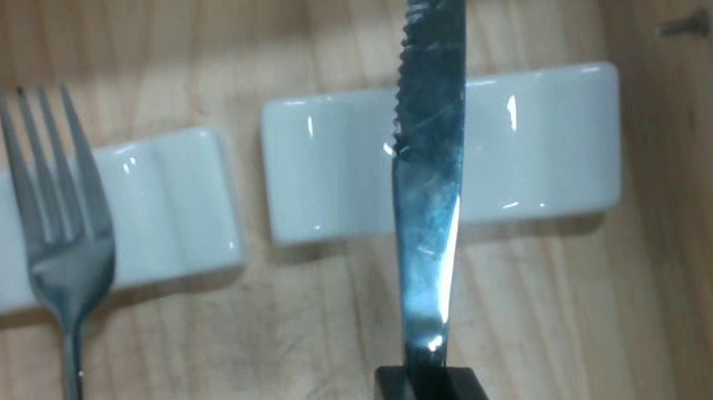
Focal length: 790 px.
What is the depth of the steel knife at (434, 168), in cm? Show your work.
Physical size ~ 1.5 cm
Endpoints: (392, 167), (461, 170)
Size in the image = sqrt((461 - 392)**2 + (170 - 167)**2) = 69 px
Depth = focal length * physical size / size in the image = 790 * 1.5 / 69 = 17.2 cm
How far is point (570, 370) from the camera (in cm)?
25.6
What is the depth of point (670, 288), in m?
0.254
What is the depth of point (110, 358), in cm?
26.4
